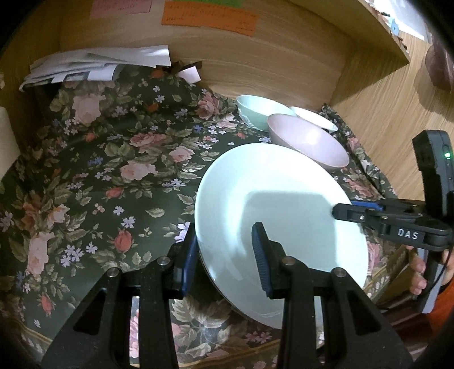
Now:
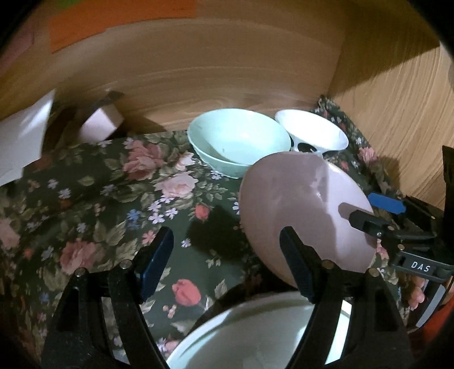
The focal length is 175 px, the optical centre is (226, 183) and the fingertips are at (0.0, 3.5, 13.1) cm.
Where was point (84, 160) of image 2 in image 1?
[180, 86]
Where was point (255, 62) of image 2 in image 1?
[281, 71]
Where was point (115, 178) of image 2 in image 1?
[191, 105]
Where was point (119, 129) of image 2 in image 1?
[198, 83]
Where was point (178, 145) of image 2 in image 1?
[228, 106]
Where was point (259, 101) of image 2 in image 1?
[280, 98]
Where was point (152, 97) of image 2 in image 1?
[216, 75]
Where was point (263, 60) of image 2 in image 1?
[286, 71]
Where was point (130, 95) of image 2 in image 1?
[204, 70]
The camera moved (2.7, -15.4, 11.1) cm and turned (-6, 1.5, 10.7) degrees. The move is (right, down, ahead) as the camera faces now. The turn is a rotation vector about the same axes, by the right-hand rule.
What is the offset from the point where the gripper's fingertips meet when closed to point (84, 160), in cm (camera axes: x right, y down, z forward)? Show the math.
Match in image 1: (180, 86)
Lens distortion: too large to triangulate
Estimated depth ≈ 13.6 cm
Right of the camera ≈ -14.8 cm
Down from the camera ≈ -2.4 cm
Offset = (right, down, depth) − fingertips = (-14.8, -2.4, 13.6) − (0.0, 3.5, 13.1) = (-14.8, -5.9, 0.5) cm
Would the fingertips close on that exact spot? no
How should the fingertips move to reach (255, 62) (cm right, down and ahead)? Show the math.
Match in image 1: (281, 71)
Lens distortion: too large to triangulate
Estimated depth ≈ 23.2 cm
Right of the camera ≈ 4.7 cm
Down from the camera ≈ -19.7 cm
Offset = (right, down, depth) − fingertips = (4.7, -19.7, 23.2) − (0.0, 3.5, 13.1) = (4.7, -23.2, 10.1) cm
Would the fingertips close on that exact spot? no
